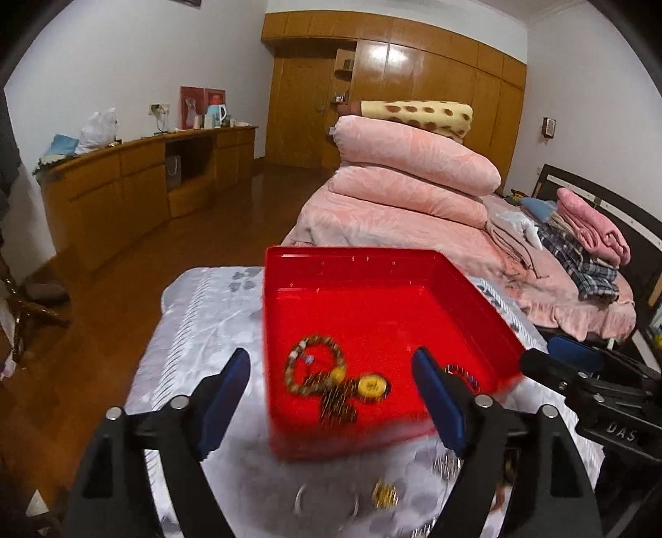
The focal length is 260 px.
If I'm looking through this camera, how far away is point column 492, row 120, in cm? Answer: About 228.2 cm.
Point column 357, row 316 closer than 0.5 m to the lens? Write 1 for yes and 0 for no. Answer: 1
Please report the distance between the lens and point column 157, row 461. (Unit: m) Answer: About 0.129 m.
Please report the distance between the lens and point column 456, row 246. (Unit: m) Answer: About 0.739 m.
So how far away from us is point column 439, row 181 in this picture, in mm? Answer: About 814 mm.
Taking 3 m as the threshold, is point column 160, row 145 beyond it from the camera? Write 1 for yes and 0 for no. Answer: 0
